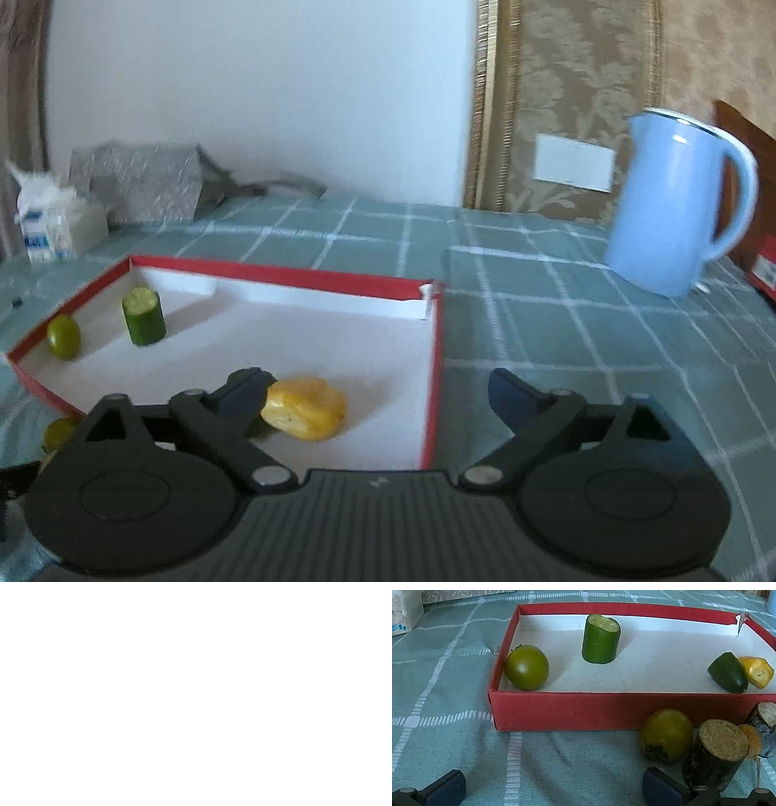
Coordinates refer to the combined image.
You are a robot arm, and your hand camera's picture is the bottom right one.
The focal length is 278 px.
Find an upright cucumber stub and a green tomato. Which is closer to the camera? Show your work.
Upright cucumber stub: at (601, 638), depth ≈ 24.6 cm
Green tomato: at (527, 666), depth ≈ 21.5 cm
Depths: 21.5 < 24.6
Answer: green tomato
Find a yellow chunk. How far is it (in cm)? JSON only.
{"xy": [756, 672], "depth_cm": 21.7}
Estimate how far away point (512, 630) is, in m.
0.276
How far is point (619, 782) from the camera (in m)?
0.157
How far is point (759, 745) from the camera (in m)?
0.152
